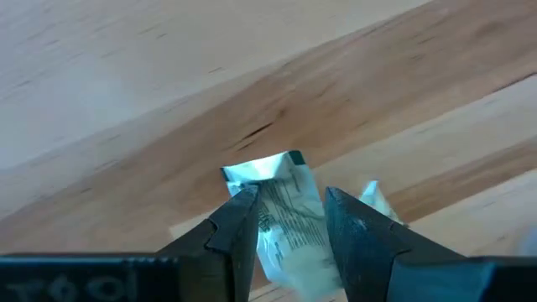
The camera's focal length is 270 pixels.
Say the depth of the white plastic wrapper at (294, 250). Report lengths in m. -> From the lens, the white plastic wrapper at (294, 250) is about 0.106 metres away.
